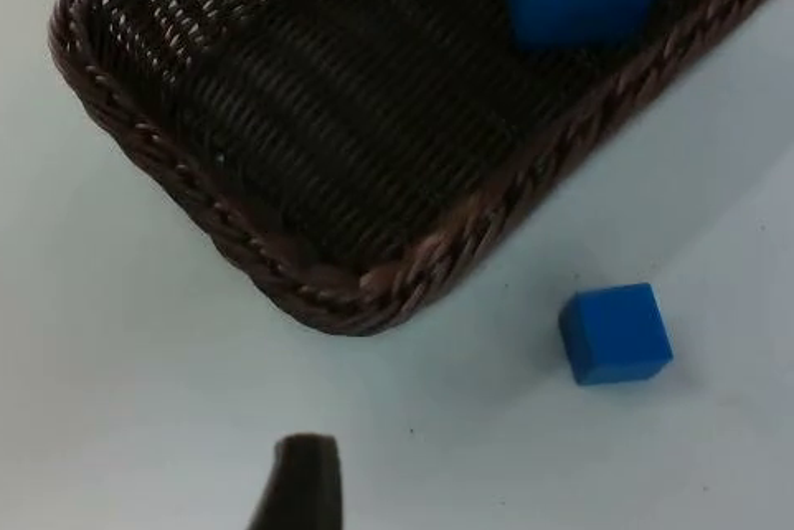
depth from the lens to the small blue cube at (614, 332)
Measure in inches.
14.4
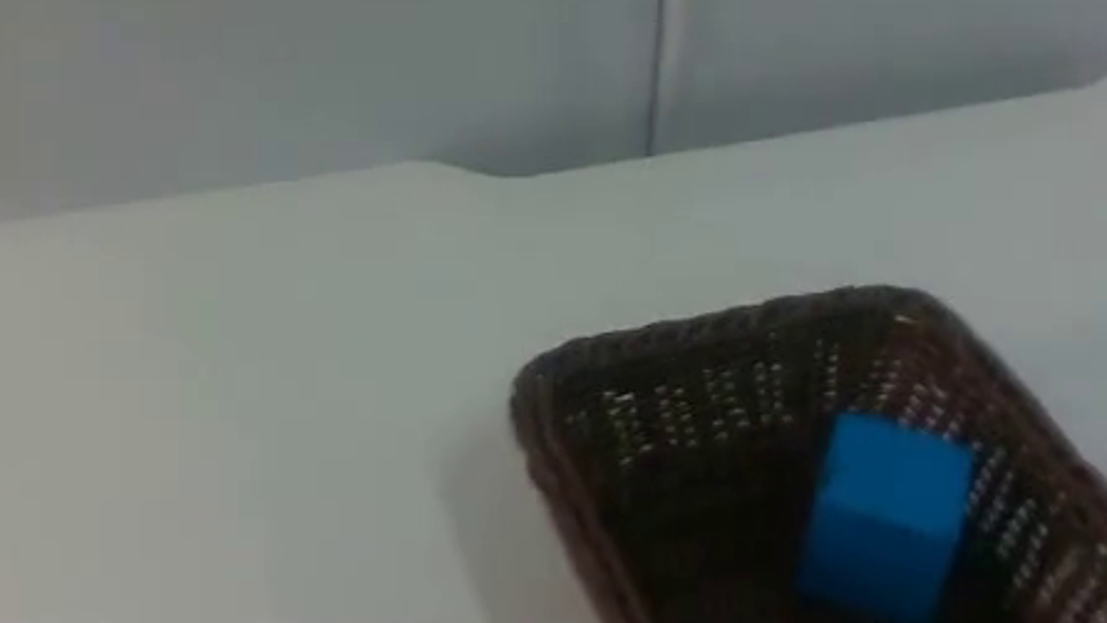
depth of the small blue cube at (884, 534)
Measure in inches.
20.8
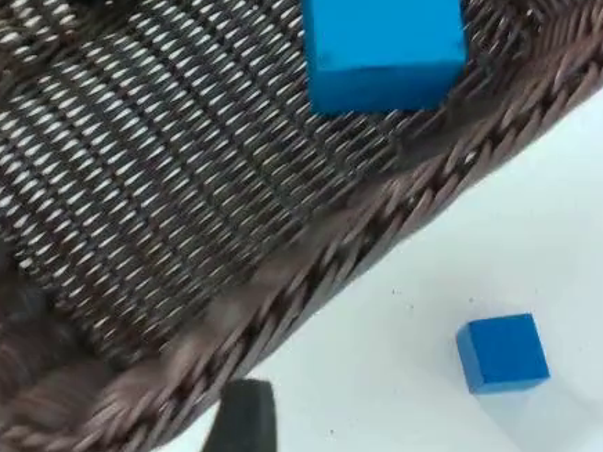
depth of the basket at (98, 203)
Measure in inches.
16.4
